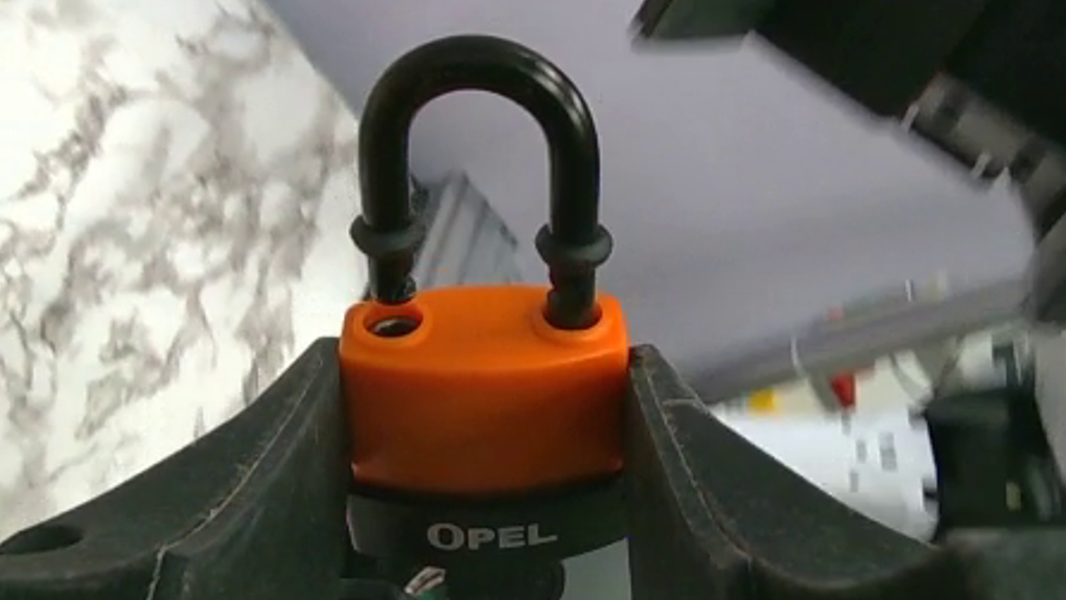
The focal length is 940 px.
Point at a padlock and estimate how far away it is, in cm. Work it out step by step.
Location: (486, 390)
Edges: (347, 315), (622, 315)
Span in pixels = 622 - 347 = 275 px
Real span ≈ 4.0 cm
Depth = focal length × real span / span in pixels = 940 × 4.0 / 275 = 13.7 cm
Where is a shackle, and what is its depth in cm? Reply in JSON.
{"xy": [491, 65], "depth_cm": 11.6}
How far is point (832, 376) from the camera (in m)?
0.814
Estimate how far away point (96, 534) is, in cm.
7.5
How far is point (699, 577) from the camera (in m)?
0.075
